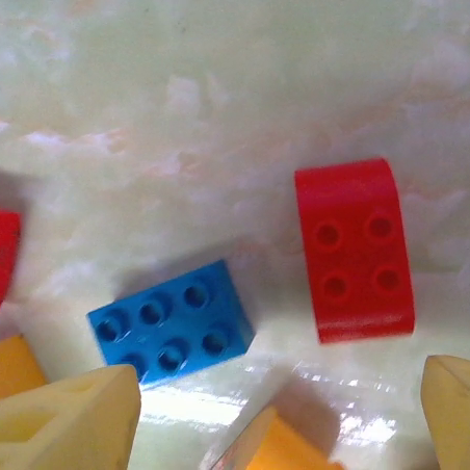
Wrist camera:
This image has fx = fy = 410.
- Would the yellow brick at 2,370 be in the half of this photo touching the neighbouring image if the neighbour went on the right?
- No
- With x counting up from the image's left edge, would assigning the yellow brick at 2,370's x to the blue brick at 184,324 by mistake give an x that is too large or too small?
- Too small
